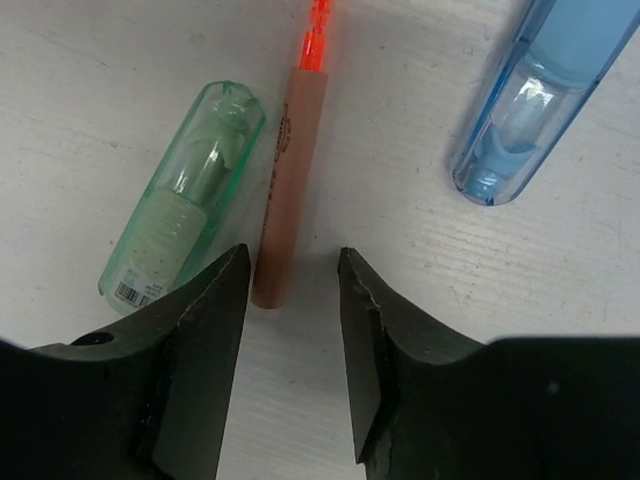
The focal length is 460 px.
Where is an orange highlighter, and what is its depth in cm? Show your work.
Position in the image: (308, 80)
Edge pixels: (279, 135), (314, 141)
Span in pixels = sqrt((314 - 279)^2 + (141 - 135)^2) = 36 px
Real span: about 1.1 cm
Distance = focal length * real span / span in pixels = 460 * 1.1 / 36 = 14.1 cm
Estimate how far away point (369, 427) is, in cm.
8.0
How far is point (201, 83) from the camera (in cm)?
13.7
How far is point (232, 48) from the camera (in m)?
0.132
